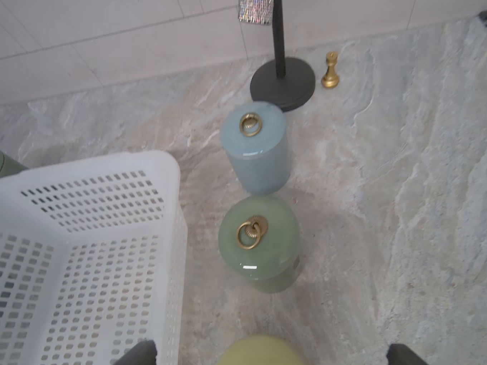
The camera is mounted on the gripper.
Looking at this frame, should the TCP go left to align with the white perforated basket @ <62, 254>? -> yes
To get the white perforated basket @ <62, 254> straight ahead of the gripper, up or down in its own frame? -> down
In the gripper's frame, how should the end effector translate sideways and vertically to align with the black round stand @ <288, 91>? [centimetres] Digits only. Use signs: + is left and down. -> -2.6, -7.8
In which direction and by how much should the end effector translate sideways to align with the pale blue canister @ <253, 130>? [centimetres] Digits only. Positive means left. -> 2.3
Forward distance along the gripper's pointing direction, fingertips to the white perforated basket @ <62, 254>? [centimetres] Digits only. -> 22.5
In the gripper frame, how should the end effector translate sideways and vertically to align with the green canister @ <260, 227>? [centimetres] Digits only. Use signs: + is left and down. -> 1.1, 2.0
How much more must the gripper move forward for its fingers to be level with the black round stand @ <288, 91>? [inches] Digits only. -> 15.1
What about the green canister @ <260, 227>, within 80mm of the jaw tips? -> no
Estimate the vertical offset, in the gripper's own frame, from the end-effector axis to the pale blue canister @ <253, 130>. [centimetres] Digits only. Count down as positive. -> -4.4
